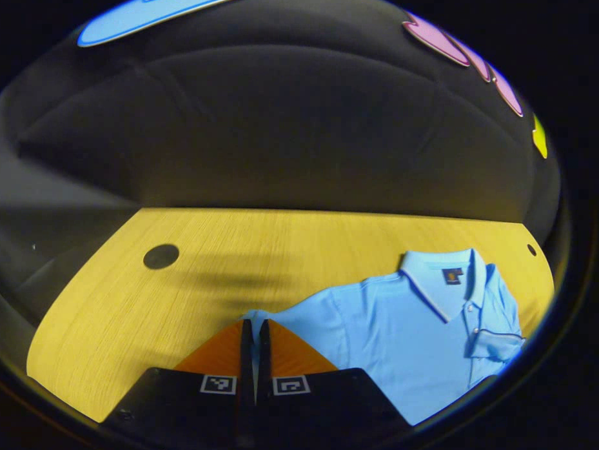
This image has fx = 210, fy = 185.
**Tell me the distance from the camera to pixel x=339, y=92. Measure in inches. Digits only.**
6.4

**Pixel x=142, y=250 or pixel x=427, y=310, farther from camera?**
pixel x=142, y=250

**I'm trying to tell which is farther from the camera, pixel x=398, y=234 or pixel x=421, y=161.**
pixel x=398, y=234

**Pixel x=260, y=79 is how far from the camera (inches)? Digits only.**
5.7

